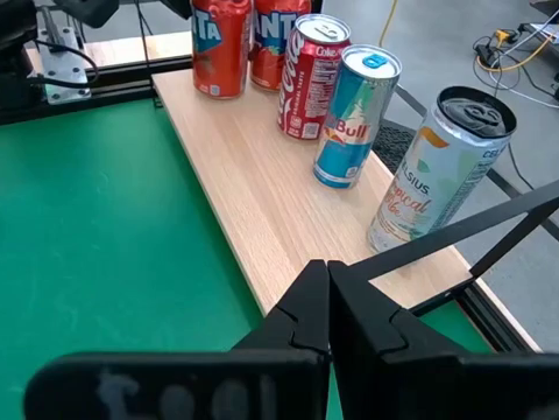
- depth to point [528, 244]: 1518 mm
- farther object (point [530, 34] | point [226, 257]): point [530, 34]
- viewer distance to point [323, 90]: 388 mm
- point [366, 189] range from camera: 414 mm
